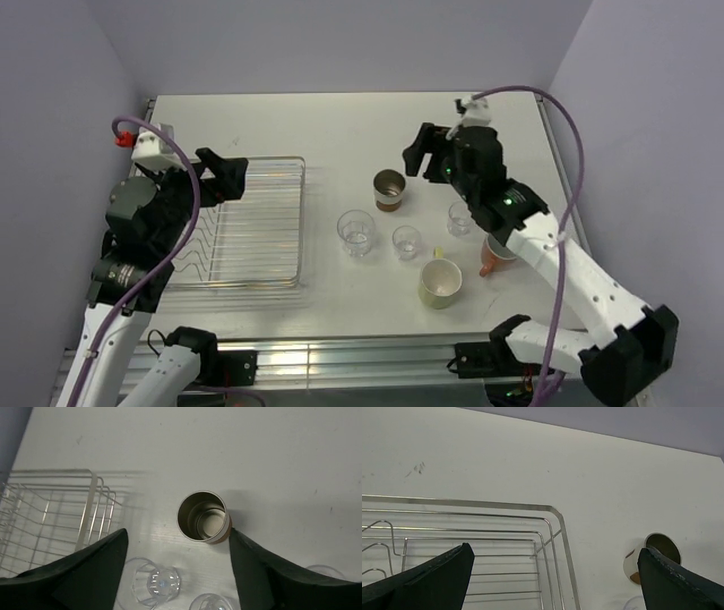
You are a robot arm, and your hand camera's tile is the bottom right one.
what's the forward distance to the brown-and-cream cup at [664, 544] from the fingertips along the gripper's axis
approximately 0.22 m
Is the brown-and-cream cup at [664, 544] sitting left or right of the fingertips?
right
